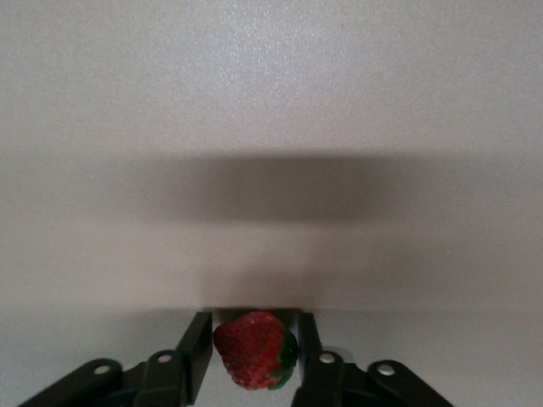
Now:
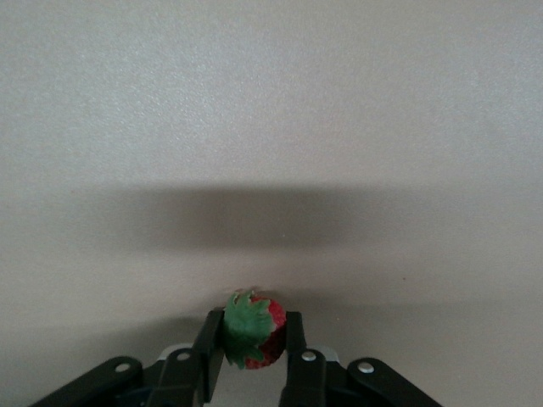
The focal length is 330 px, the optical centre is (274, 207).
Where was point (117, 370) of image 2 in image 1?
on the gripper
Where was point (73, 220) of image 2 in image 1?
[339, 55]
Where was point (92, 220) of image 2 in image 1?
[360, 55]
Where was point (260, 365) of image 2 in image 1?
moved
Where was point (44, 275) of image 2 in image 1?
[300, 121]
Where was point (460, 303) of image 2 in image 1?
out of view
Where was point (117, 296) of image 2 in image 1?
[374, 151]
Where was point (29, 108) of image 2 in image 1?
out of view
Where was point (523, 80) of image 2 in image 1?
out of view
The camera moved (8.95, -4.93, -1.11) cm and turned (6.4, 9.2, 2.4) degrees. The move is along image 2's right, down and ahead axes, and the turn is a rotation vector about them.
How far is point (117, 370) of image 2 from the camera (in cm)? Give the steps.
Match in image 1: it moves with the camera, so can't triangulate
Depth by eye ~ 10.6 cm
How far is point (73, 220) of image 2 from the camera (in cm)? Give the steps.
Match in image 1: (339, 55)
Lens distortion: small
Without the rotation = (339, 55) rotated by (-6.4, -9.2, -2.4) degrees = (278, 98)
Shift in x = 278 - 73 = 205 px
Pixels from centre = 278 - 274 = 4 px
Depth = (focal length * move right - pixels from centre * move ahead) / shift = (330 * 8.95 - 4 * (-1.11)) / 205 = (2953.5 - (-4.44)) / 205 = 2957.94 / 205 = 14.4 cm
